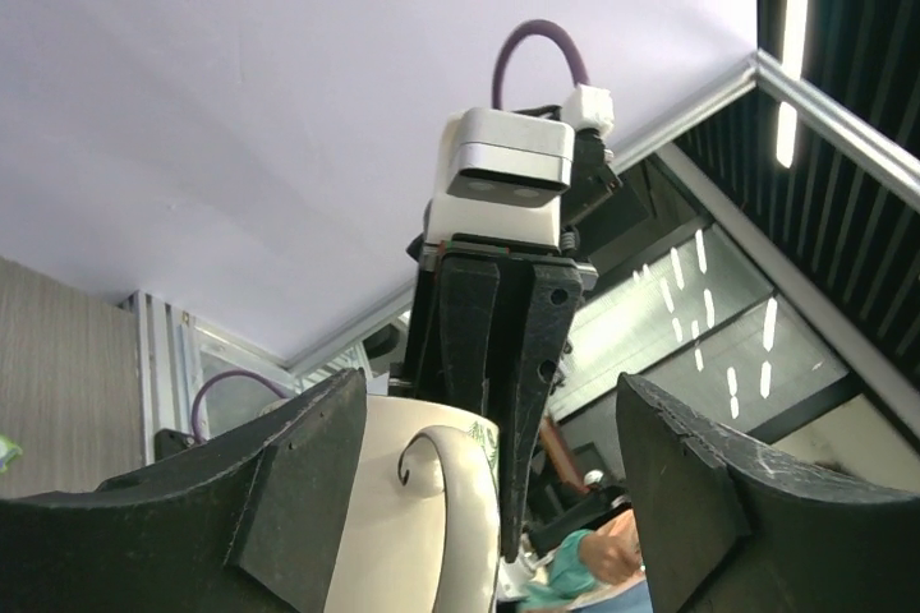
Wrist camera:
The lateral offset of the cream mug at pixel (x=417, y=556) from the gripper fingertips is 2.4 cm left.
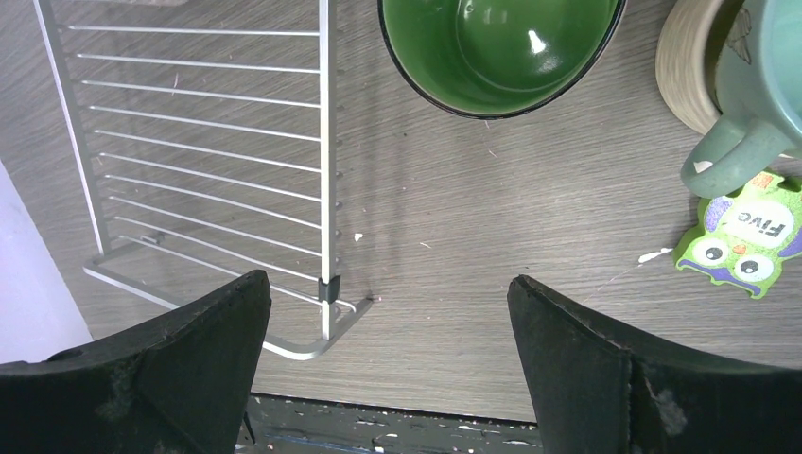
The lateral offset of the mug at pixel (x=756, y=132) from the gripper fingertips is 11.7 cm right.
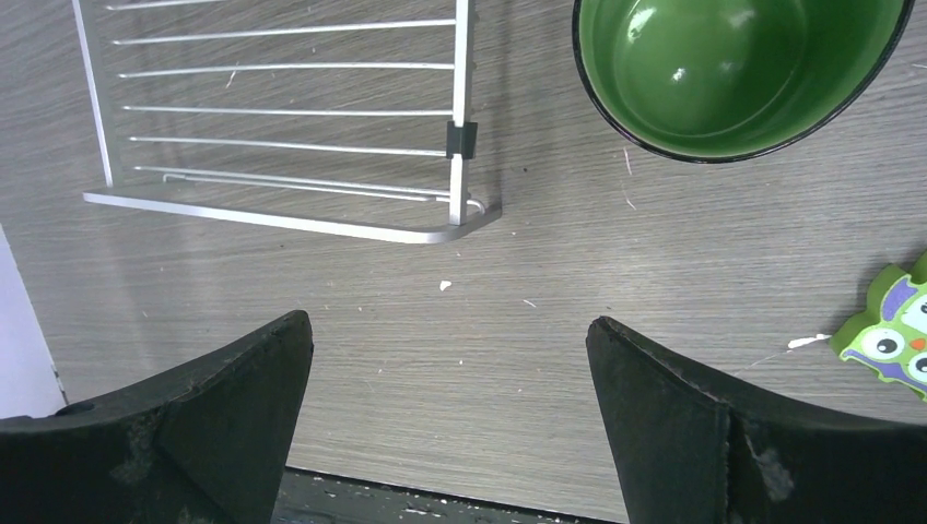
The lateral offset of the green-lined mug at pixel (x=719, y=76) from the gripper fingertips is 14.3 cm right.
